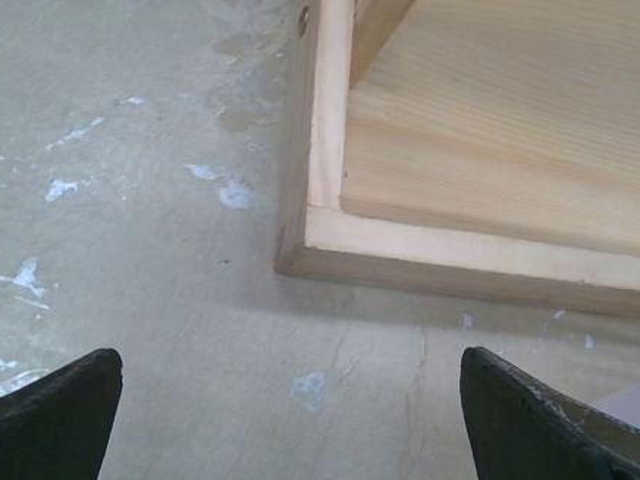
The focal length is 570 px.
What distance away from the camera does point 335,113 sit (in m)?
0.220

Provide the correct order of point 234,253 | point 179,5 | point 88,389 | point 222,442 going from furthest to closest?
point 179,5 > point 234,253 > point 222,442 > point 88,389

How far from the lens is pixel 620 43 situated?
34.2 cm

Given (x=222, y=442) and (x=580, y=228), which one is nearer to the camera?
(x=222, y=442)

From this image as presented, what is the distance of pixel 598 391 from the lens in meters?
0.283

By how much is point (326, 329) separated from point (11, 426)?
169 millimetres

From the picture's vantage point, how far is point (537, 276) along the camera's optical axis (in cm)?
22.9

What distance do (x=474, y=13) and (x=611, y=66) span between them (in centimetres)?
9.1

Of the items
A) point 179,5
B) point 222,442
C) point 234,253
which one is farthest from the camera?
point 179,5

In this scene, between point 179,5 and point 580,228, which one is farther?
point 580,228

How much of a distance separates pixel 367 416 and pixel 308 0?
0.600 feet

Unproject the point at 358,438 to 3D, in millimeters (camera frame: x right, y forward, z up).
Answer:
(17, 245, -86)

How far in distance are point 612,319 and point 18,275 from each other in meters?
0.283

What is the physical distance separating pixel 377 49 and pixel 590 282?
0.437 ft

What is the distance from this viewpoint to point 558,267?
23.3cm

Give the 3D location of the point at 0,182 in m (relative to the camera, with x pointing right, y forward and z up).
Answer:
(-0.128, 0.229, 0.023)

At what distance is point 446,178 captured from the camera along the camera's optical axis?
0.284 meters

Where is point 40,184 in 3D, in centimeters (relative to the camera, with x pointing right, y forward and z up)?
(-11.4, 23.3, 2.3)

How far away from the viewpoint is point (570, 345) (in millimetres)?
285

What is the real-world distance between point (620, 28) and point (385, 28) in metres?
0.194

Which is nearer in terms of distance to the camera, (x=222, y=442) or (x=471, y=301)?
(x=222, y=442)

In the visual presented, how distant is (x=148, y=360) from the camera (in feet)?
0.749

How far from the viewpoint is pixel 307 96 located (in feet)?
0.756
